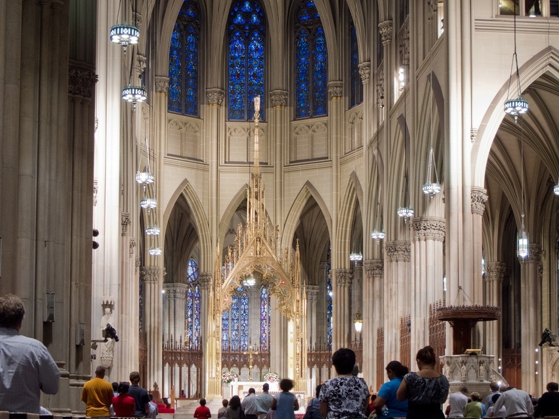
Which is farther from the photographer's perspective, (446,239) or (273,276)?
(273,276)

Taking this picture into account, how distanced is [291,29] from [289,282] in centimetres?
1312

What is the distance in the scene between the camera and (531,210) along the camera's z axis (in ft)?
130

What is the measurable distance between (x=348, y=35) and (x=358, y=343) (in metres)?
12.9

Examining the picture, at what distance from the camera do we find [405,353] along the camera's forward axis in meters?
35.1

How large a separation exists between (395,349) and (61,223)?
23.4m

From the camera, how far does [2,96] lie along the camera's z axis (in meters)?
11.0

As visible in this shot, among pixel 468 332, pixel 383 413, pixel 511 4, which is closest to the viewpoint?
pixel 383 413

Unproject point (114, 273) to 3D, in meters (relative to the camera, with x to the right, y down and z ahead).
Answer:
(-4.04, 1.57, 27.38)

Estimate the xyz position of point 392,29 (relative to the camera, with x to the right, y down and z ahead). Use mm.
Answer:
(3953, -6281, 38664)

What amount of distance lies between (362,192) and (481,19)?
15.2m

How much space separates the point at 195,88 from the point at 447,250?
22116 millimetres

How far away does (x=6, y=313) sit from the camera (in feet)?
22.8

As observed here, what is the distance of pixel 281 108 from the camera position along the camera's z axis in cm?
4813

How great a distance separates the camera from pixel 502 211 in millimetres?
43253

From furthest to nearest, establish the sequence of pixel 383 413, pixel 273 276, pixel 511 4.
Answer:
pixel 273 276
pixel 511 4
pixel 383 413

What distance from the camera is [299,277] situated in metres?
41.3

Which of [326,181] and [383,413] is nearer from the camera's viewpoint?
[383,413]

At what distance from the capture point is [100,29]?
1042 inches

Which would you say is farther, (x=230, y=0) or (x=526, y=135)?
(x=230, y=0)

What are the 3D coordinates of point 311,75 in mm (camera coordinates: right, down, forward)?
(1416, -5840, 48411)

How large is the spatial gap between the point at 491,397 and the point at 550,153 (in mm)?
16571

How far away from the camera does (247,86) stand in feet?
161
